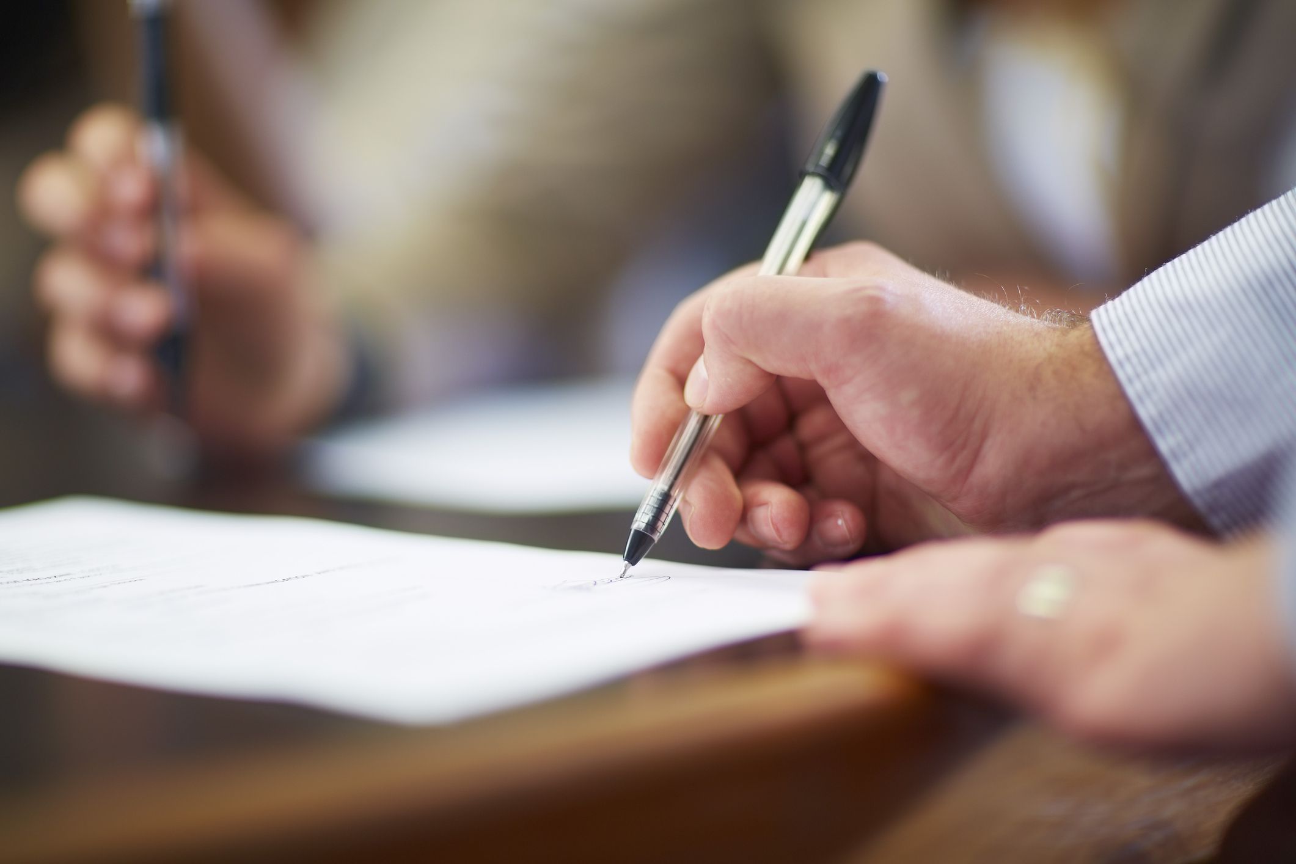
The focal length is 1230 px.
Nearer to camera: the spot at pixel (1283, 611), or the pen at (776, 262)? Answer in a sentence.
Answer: Looking at the spot at pixel (1283, 611) and the pen at (776, 262), the camera sits closer to the spot at pixel (1283, 611).
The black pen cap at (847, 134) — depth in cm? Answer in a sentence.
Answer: As far as I can tell, the black pen cap at (847, 134) is 31.8 cm from the camera.
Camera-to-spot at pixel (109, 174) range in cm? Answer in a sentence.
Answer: The spot at pixel (109, 174) has a depth from the camera of 44.8 cm.
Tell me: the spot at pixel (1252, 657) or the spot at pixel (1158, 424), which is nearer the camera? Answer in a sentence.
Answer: The spot at pixel (1252, 657) and the spot at pixel (1158, 424) differ in depth, and the closer of them is the spot at pixel (1252, 657).
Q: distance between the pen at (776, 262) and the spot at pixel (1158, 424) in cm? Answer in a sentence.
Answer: Measured in 3D, the distance from the pen at (776, 262) to the spot at pixel (1158, 424) is 9.8 cm.
